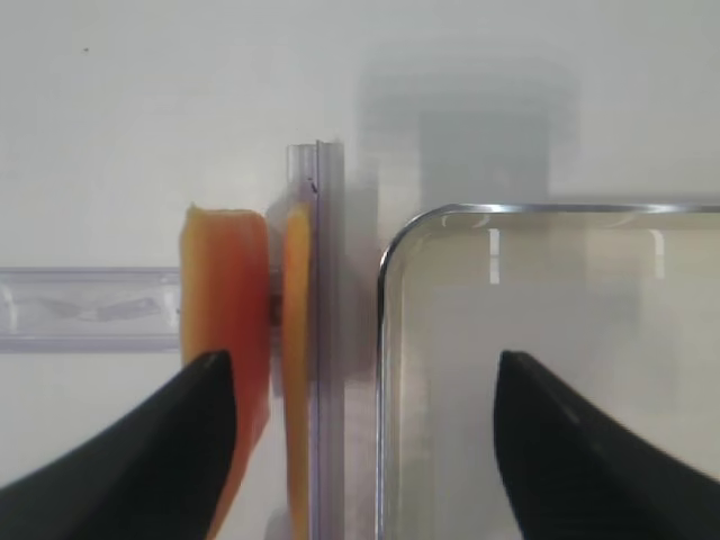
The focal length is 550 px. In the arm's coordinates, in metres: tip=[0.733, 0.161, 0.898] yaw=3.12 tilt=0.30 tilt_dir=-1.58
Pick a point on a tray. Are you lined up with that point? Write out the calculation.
Tray: pixel (388, 339)
Spot straight below the gripper: (362, 294)
Offset right in the picture ≈ 0.010 m
Offset up in the picture ≈ -0.019 m
Picture right, in the arm's axes = (cos(yaw), sin(yaw)) = (cos(3.12), sin(3.12)) = (-1.000, 0.022)
Picture up, in the arm's axes = (-sin(yaw), cos(yaw)) = (-0.022, -1.000)
Move = offset right × picture right + offset up × picture up = 0.010 × (-1.000, 0.022) + (-0.019) × (-0.022, -1.000) = (-0.010, 0.019) m
Target = tip + move = (0.733, 0.161) + (-0.010, 0.019) = (0.723, 0.180) m
Length of the move = √((-0.010)² + 0.019²) = 0.021 m
Lined up (within 0.02 m)? 0.021 ≥ 0.02, so no
